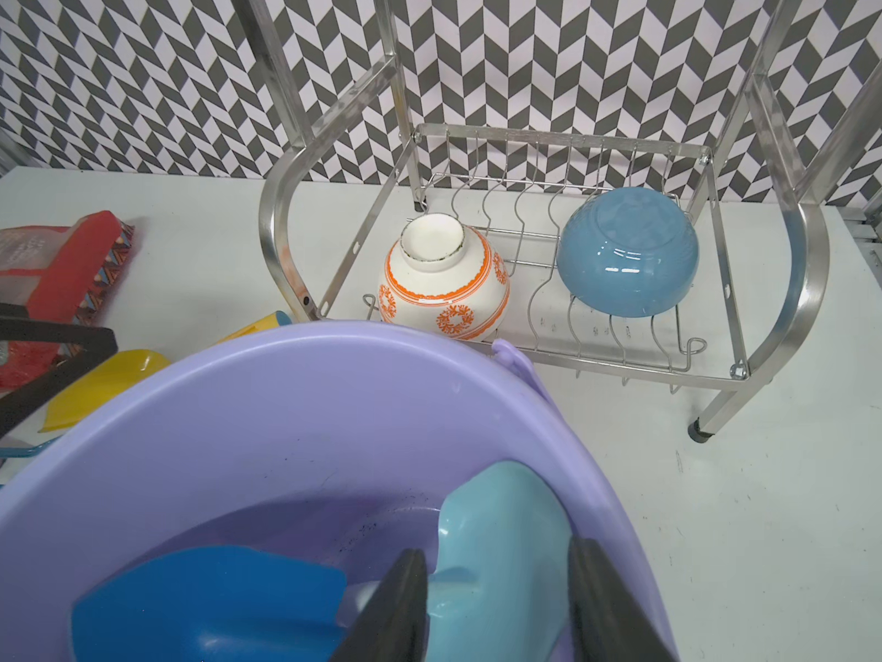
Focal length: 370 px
[request] To slide the bucket at (299,444) toward the centre of the photo, which side of it should you push on, left or right?
[reply] left
[request] To push the blue dish at (630,242) aside, should the gripper travel along the left or right part of the frame?
[reply] right
